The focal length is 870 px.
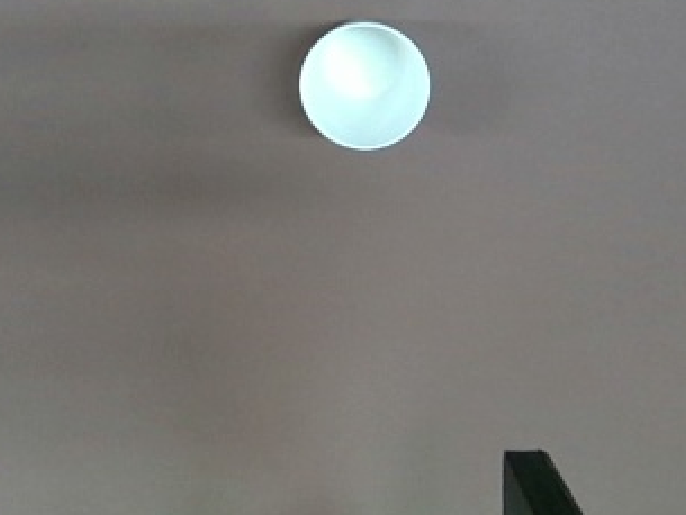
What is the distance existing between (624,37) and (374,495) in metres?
0.40

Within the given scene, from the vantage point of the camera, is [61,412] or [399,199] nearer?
[399,199]

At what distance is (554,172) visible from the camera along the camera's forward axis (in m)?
0.62

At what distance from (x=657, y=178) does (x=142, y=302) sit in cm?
38.5

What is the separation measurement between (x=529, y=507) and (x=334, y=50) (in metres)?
0.47

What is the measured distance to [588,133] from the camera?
0.60 metres

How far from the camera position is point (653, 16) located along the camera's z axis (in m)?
0.57

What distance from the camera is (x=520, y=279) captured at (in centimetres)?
65.0

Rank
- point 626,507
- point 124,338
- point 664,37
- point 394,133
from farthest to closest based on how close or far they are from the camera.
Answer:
point 626,507, point 124,338, point 664,37, point 394,133

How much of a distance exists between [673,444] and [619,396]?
61 mm

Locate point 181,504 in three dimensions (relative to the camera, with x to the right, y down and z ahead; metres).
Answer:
(-0.133, 0.201, 0.735)

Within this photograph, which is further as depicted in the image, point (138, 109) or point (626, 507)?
point (626, 507)

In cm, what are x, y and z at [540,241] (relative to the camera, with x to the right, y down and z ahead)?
(14.2, -1.3, 63.8)

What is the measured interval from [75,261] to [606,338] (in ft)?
1.31

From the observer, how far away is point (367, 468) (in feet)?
2.36

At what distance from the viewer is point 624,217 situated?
2.064ft

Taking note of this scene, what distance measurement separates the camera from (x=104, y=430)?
706 millimetres

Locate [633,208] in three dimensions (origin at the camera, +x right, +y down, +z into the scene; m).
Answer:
(0.205, -0.036, 0.626)

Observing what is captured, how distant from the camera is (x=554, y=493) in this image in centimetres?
13.4

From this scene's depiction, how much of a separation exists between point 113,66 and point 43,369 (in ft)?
0.82

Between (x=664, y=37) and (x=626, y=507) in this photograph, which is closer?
(x=664, y=37)

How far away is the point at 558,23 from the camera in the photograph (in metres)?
0.57

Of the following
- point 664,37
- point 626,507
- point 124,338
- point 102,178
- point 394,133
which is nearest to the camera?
point 394,133
